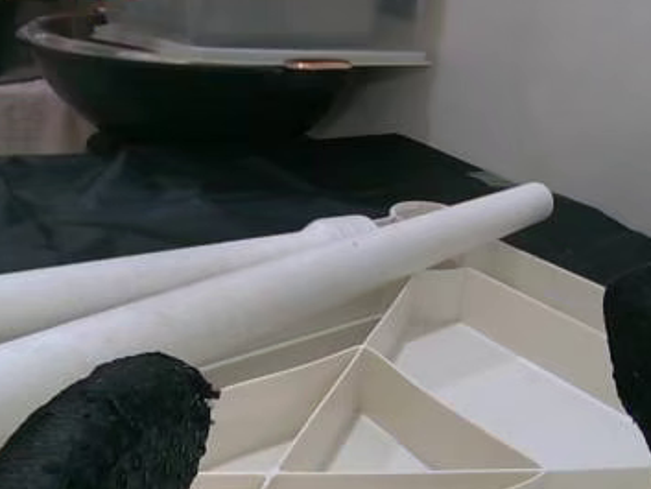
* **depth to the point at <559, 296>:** 42.7 centimeters
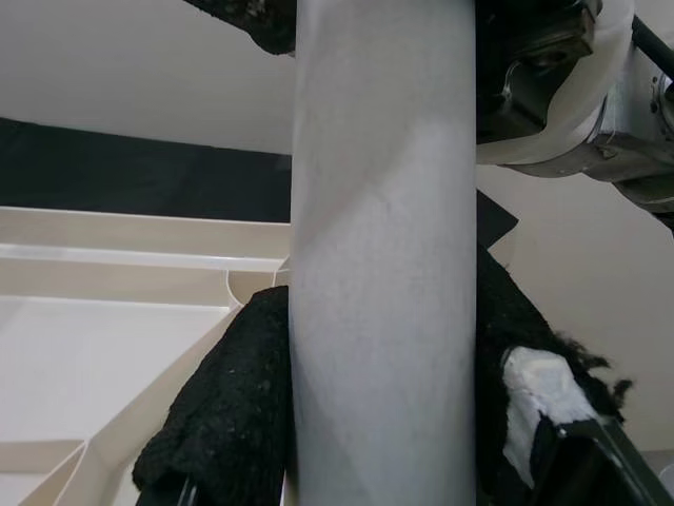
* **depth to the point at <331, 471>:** 6.5 centimeters
